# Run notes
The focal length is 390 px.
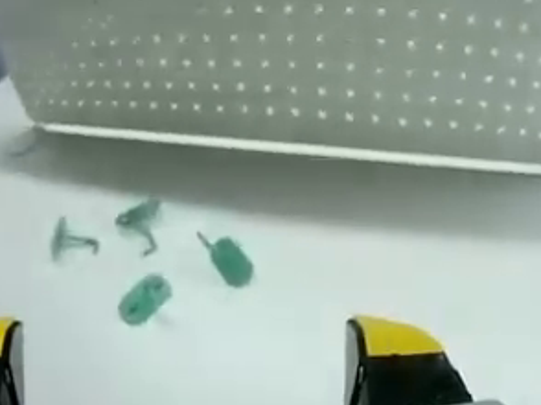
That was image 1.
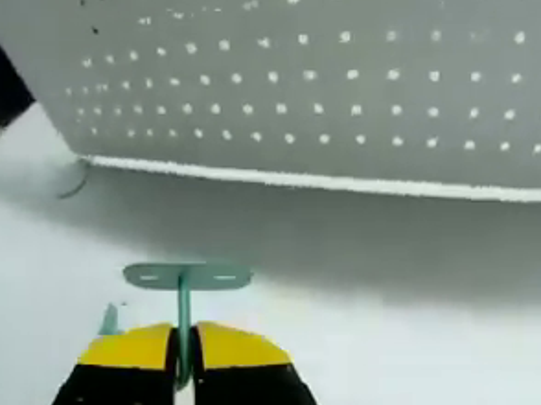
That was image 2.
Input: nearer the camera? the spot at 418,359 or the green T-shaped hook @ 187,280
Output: the green T-shaped hook @ 187,280
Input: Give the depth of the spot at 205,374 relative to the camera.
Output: approximately 8.3 cm
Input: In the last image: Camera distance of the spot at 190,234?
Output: approximately 30.5 cm
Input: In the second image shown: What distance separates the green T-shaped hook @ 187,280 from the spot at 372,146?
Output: approximately 17.2 cm
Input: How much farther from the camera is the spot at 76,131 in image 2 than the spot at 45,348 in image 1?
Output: 10.7 cm
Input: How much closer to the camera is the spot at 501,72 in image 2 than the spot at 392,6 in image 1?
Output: 8.2 cm
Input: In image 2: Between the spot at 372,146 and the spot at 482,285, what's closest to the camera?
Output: the spot at 482,285
